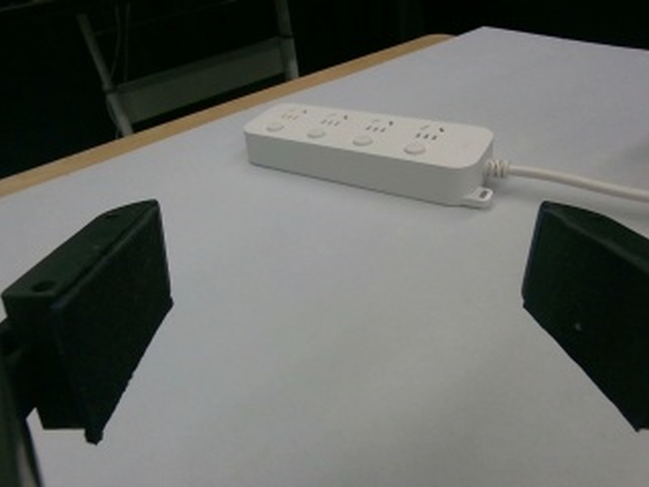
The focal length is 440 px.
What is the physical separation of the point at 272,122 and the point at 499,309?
251 mm

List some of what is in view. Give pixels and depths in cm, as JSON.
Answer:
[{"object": "white power strip", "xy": [370, 151], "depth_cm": 32.4}]

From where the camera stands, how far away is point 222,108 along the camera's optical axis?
54.4cm

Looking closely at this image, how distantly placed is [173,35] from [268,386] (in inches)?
69.48

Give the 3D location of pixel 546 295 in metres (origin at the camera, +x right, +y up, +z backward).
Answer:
(0.048, -0.011, -0.095)

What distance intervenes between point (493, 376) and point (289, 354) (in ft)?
0.317

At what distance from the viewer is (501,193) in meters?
0.317

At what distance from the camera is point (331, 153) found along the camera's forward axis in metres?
0.339

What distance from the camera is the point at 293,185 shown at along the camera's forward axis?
0.359m

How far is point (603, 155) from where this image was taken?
0.344m

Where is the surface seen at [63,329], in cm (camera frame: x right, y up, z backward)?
(-4.0, -1.3, -6.6)

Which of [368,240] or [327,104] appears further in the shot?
[327,104]

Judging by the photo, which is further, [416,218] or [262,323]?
[416,218]

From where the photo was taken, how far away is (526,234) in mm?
278

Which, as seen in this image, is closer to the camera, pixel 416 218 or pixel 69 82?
pixel 416 218

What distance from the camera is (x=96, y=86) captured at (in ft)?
5.203

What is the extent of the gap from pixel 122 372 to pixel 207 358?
14.7cm

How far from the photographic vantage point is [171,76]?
1.537 m
